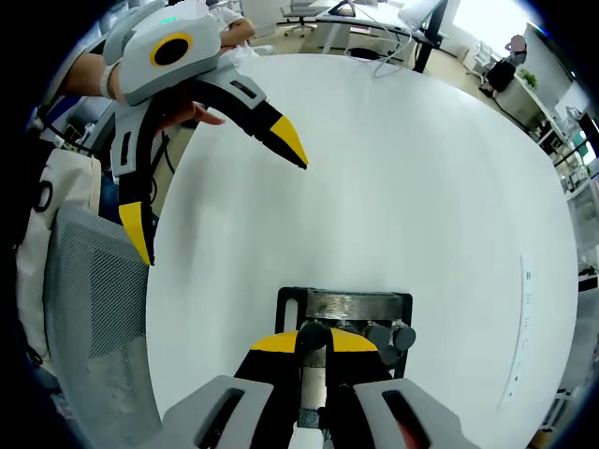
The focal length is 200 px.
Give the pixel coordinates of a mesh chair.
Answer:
(85, 310)

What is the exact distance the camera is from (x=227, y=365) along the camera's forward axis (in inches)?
6.62

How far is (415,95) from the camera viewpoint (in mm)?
282

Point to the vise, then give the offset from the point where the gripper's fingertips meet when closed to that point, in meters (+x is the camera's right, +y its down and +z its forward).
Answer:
[356, 303], offset (0.032, -0.009, 0.020)

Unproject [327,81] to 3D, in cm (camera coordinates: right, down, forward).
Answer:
(3.2, -28.9, 28.6)

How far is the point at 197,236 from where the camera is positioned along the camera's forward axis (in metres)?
0.21

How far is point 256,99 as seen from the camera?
0.417 feet

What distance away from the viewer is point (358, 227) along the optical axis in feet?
0.68

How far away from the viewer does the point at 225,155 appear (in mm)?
238

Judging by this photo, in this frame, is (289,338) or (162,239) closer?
(289,338)

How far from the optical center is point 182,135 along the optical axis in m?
1.17

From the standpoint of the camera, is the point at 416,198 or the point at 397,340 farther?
the point at 416,198

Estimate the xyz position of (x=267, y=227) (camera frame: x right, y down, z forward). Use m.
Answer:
(-0.045, -0.009, 0.209)

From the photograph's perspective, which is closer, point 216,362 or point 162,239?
point 216,362

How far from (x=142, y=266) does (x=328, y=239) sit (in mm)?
259

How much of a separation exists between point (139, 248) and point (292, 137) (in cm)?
15.0

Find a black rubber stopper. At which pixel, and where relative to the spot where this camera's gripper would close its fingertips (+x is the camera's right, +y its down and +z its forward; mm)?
(314, 333), offset (-2, -5, -20)

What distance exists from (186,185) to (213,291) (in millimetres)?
149

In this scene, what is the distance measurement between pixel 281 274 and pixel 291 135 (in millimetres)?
132

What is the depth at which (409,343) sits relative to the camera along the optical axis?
0.383 feet
